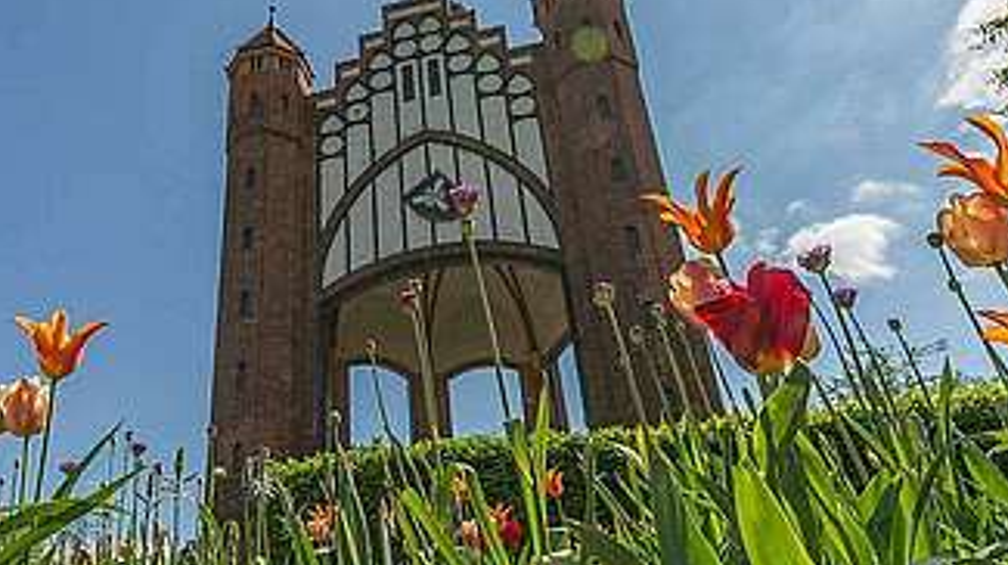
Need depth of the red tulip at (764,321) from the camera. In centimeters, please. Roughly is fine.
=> 64 cm
